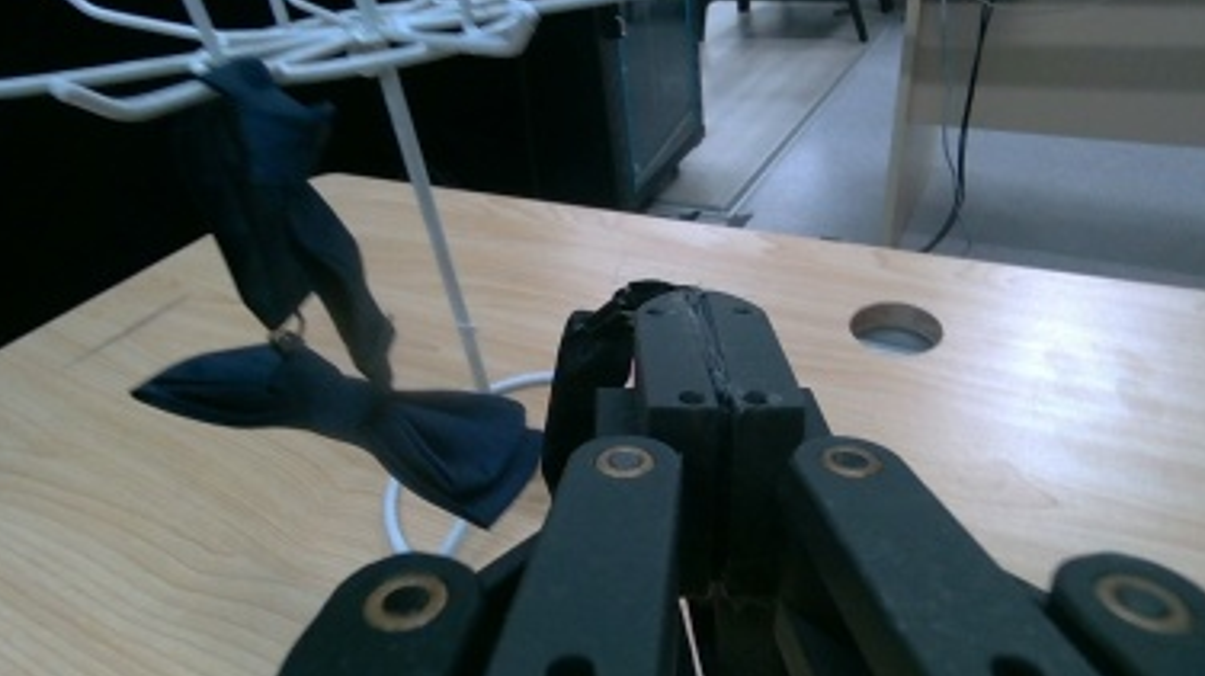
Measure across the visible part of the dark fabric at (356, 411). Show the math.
Actual size ≈ 10.4 cm
Edges: (204, 356), (529, 475)
Size in the image = √((529 − 204)² + (475 − 356)²) = 346 px
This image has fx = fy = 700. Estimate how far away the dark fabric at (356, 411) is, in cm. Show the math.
Distance = focal length × actual size / size in the image = 700 × 10.4 / 346 = 21.0 cm
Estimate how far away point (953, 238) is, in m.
1.66
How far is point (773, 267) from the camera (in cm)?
45.0
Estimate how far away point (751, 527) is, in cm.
8.3
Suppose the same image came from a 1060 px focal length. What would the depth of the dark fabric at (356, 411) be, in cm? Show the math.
Distance = focal length × actual size / size in the image = 1060 × 10.4 / 346 = 31.9 cm
